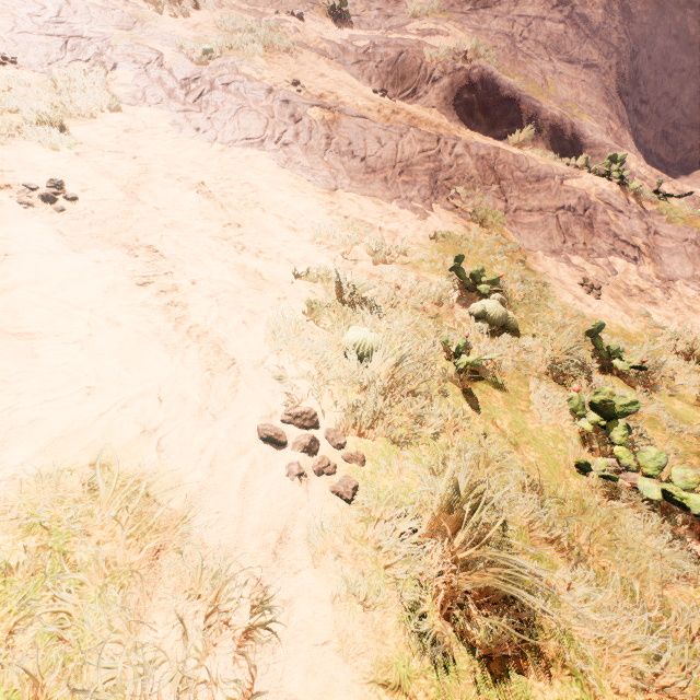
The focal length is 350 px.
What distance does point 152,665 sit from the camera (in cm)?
107

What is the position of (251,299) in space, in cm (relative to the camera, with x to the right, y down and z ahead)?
(-84, -43, 297)

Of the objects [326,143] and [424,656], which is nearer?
[424,656]

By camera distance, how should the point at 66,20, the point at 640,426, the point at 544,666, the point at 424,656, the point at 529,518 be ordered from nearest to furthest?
the point at 424,656, the point at 544,666, the point at 529,518, the point at 640,426, the point at 66,20

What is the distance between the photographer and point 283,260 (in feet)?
12.4

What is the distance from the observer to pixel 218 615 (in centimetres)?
114

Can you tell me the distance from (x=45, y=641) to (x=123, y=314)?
179 centimetres

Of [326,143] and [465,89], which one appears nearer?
[326,143]

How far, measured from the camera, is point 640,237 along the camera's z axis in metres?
6.60

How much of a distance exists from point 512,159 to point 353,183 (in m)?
3.06

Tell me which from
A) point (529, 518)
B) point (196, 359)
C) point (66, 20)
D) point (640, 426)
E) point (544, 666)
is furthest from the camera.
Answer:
point (66, 20)

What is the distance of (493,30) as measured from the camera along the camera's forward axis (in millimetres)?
9914

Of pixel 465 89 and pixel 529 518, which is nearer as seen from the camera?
pixel 529 518

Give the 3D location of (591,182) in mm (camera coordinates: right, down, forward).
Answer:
(4678, -3257, 6789)

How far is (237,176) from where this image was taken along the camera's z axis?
5137mm

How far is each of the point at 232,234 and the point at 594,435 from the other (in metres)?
3.90

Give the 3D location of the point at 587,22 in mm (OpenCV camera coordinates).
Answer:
(7370, -10149, 10844)

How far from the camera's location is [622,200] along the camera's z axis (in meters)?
6.85

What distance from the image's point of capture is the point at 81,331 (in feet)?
6.77

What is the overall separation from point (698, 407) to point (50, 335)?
5847 millimetres

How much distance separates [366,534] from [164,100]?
25.1 ft

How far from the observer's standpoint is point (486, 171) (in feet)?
20.8

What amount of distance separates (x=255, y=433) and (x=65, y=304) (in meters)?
1.56
